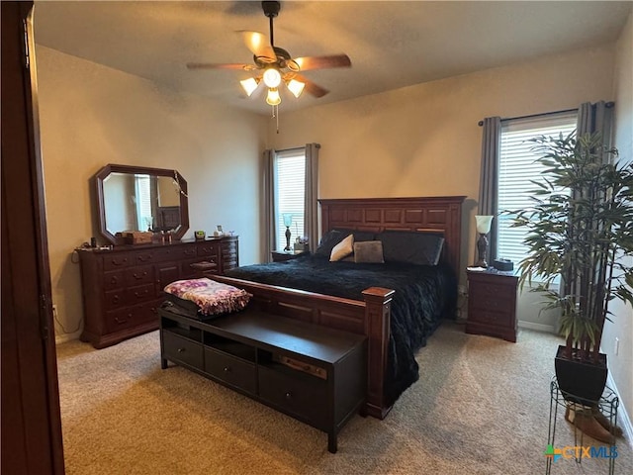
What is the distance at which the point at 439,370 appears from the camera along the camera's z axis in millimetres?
2818

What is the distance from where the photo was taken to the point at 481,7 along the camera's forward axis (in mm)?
2607

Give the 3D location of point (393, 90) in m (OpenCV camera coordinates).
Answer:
(1.05, -2.01, 4.46)

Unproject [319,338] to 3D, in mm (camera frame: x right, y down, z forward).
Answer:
(23, 676, 2170)

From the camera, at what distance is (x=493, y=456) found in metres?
1.85

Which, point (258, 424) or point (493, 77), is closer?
point (258, 424)

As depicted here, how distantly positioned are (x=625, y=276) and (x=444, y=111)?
290 cm

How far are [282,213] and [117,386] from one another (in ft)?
12.1

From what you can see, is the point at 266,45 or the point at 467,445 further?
the point at 266,45

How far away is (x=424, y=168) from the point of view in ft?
14.2

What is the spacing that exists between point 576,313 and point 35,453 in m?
2.64

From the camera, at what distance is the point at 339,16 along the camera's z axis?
2.73 meters

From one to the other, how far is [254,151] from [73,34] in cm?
287

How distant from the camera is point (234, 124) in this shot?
17.1 feet

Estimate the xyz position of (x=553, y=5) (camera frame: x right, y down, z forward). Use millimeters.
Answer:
(1881, -1842, 2586)

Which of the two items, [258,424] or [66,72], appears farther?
[66,72]

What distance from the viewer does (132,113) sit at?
13.0 feet

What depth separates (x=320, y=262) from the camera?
12.9 ft

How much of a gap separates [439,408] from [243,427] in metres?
1.36

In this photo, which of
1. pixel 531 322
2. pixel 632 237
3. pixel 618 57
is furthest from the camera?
pixel 531 322

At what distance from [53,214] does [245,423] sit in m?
2.94

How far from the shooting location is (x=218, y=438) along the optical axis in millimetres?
2023

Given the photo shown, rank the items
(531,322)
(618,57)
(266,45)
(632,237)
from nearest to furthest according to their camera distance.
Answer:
(632,237), (266,45), (618,57), (531,322)
